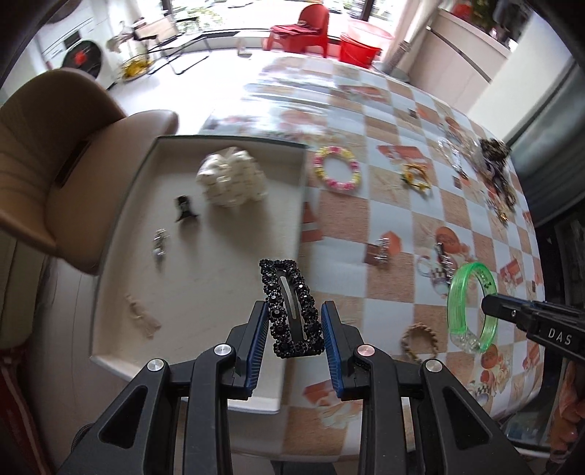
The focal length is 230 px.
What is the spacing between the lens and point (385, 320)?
0.756 feet

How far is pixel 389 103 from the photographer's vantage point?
365 millimetres

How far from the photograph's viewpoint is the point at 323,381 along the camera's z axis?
0.667ft

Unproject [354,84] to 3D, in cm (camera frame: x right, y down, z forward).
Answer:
(12.6, -34.9, 37.2)

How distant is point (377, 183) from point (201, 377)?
0.996 feet

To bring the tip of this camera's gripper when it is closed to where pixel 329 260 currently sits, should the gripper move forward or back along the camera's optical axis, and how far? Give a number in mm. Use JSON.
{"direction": "forward", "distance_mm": 117}

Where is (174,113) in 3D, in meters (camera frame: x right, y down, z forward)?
(-0.336, -0.381, 0.479)

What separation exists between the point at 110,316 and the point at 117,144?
50.7 cm

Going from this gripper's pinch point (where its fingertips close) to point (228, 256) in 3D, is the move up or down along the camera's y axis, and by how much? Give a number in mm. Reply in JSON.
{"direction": "up", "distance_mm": 28}

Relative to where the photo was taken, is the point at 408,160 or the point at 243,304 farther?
the point at 408,160

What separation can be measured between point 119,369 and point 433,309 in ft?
1.22

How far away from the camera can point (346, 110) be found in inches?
13.39

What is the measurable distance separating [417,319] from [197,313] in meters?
0.25

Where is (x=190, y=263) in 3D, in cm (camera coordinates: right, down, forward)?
(-11.1, 1.5, 22.3)

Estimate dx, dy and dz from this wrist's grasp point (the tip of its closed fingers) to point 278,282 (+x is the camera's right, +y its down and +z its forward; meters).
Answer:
(-0.010, -0.015, 0.006)

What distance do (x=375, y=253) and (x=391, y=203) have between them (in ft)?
0.27

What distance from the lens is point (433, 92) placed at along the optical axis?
100.9 centimetres

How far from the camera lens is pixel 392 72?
1268 millimetres

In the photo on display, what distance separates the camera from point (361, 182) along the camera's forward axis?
28.8 centimetres

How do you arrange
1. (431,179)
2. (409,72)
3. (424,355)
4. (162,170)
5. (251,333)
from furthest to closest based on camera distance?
(409,72), (431,179), (162,170), (424,355), (251,333)

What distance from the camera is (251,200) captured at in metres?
0.25

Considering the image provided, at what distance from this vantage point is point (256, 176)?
0.22 m

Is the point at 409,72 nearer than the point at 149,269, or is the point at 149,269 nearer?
the point at 149,269

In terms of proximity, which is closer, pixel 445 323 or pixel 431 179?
pixel 445 323

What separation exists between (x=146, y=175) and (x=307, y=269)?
0.24 m

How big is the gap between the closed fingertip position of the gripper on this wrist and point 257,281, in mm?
103

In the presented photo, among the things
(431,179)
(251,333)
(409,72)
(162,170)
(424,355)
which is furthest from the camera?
(409,72)
